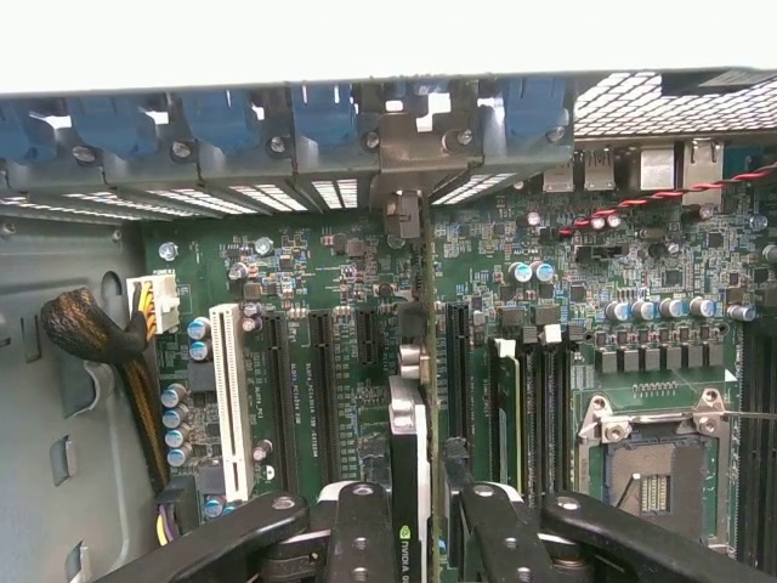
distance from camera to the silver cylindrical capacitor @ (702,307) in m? 0.217 metres
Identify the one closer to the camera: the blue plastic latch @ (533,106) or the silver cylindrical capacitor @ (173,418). The blue plastic latch
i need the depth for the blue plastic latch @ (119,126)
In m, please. 0.090 metres
